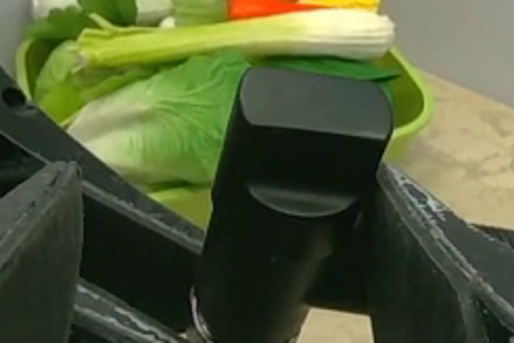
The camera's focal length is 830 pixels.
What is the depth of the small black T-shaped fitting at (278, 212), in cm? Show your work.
True span ≈ 2.3 cm
Opposite edges: (213, 196), (350, 231)
Apparent span = √((350 − 213)² + (231 − 196)²) = 141 px
Distance from the camera = focal length × true span / apparent span = 830 × 2.3 / 141 = 13.5 cm
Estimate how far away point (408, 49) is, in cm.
94.0
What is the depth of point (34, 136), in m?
0.197
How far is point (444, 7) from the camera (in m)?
0.887
